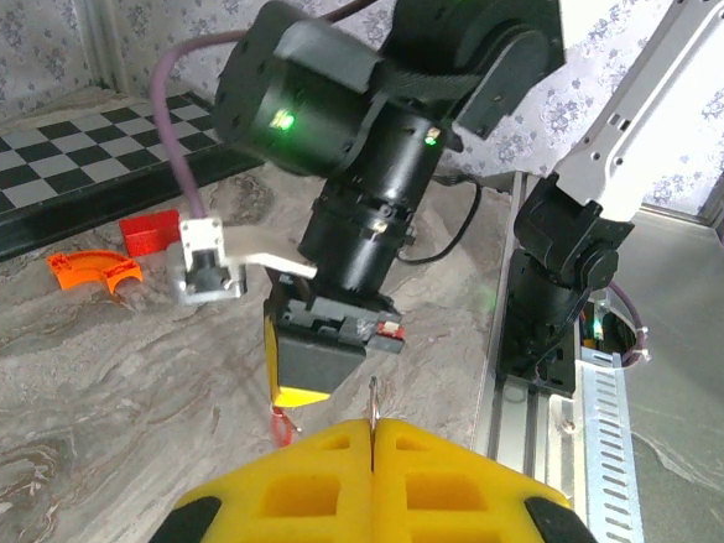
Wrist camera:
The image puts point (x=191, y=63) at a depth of 0.818 m.
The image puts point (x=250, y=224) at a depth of 0.570 m.
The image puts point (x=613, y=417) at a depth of 0.423 m.
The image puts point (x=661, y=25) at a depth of 0.341 m.
